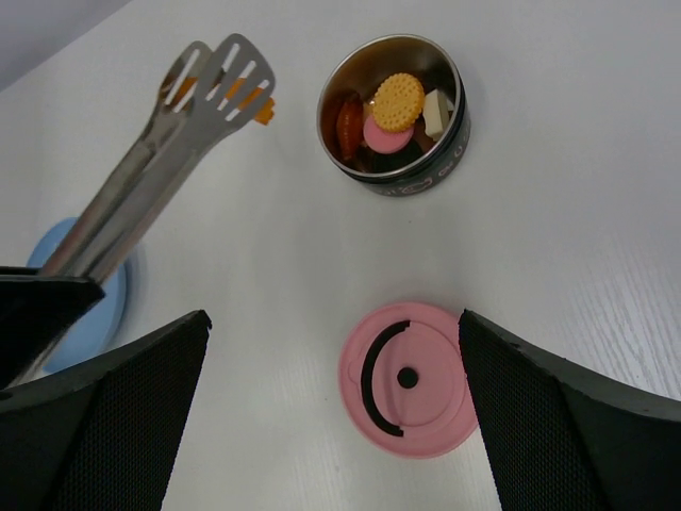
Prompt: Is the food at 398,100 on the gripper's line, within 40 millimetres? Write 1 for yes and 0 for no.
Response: 0

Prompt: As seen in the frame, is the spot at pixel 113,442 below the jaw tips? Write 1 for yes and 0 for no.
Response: 1.

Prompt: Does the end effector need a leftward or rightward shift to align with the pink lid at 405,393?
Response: Right, as far as I can tell.

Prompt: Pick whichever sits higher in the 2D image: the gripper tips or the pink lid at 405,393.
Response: In the 2D image, the gripper tips appear higher than the pink lid at 405,393.

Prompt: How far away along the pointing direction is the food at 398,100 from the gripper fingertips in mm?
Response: Something like 241 millimetres.

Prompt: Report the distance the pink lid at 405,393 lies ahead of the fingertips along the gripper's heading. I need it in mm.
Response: Something like 51 millimetres.

